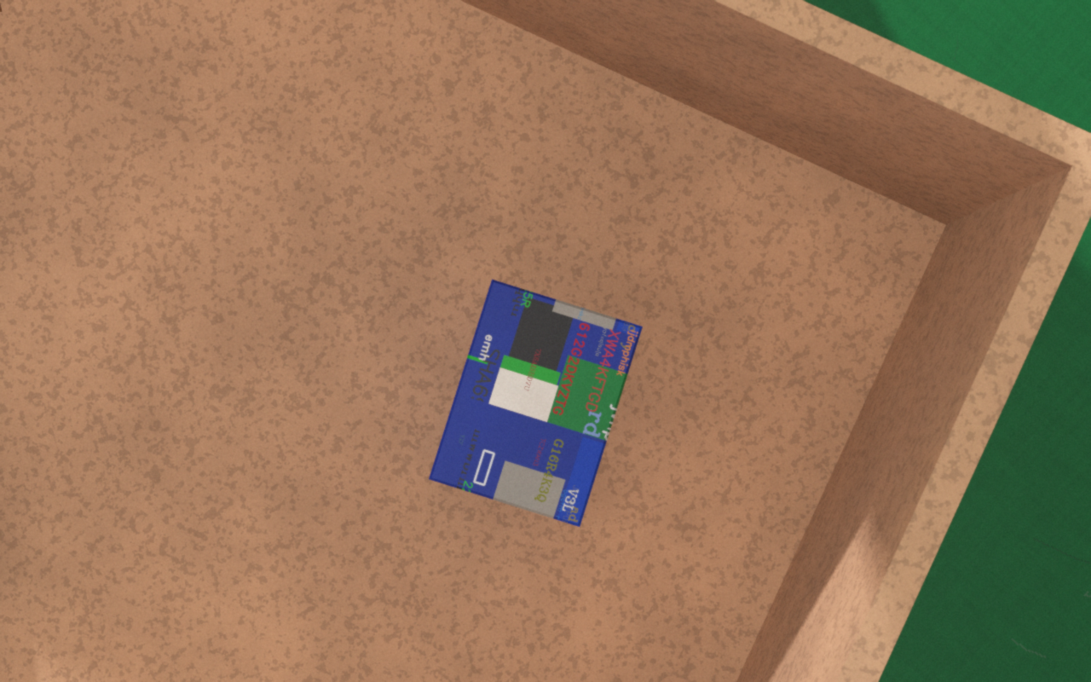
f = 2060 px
the point at x=25, y=344 / the box at x=535, y=402 distance: 0.18 m
the point at x=991, y=143 / the point at x=424, y=622 distance: 0.26 m
the point at x=626, y=243 / the point at x=205, y=305 distance: 0.14 m
